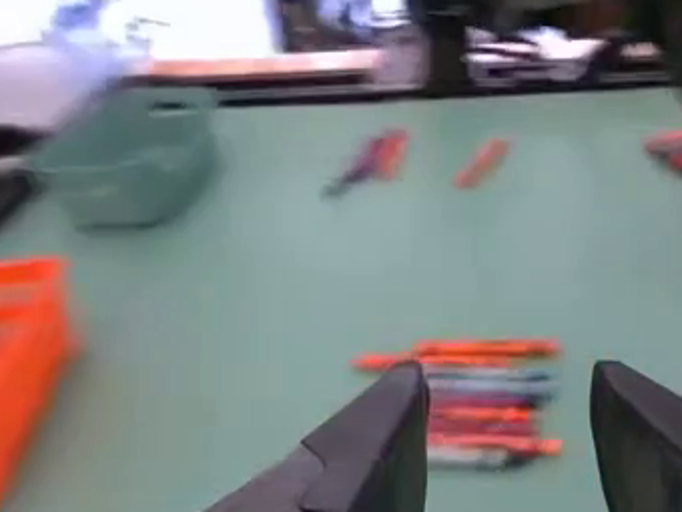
How far is the point at [203, 155] from me, looking through this camera in inches?
24.6
Work out how far the point at [622, 103] is from the camera's viewpoint. Give it in inches.
25.7
In this picture, how far from the camera is the point at [634, 3] in inches?
11.5
I want to know how far the point at [574, 227] is from the camera. Give it in inches.
18.8
Let me know how far beyond the point at [638, 3] the point at [644, 243] sits along the viewing direction. Give it in inches.
6.2
The point at [638, 3] is how far from the point at [574, 227] in inches?
8.3
